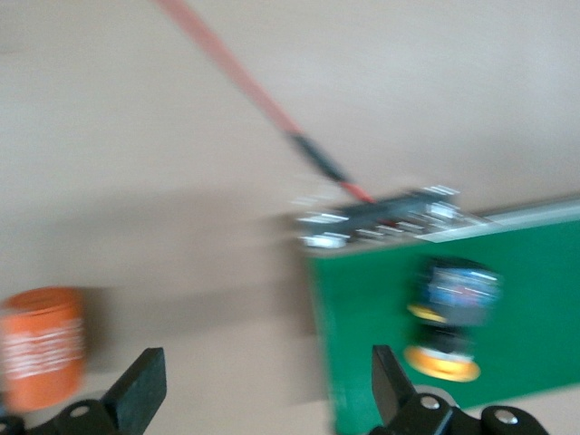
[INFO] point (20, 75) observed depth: 24.9 centimeters
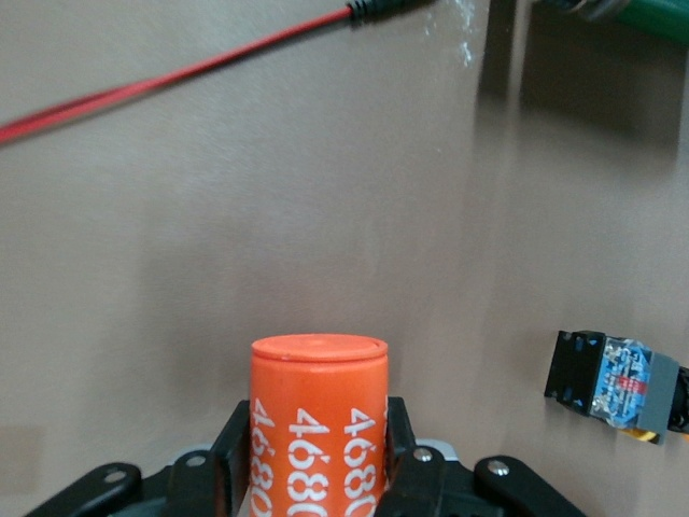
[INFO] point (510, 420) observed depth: 18.9 centimeters
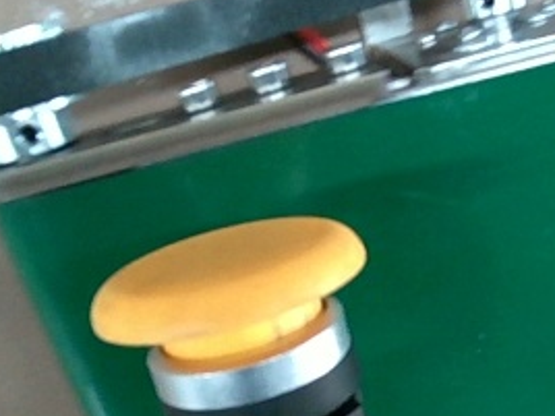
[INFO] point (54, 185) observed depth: 15.5 centimeters
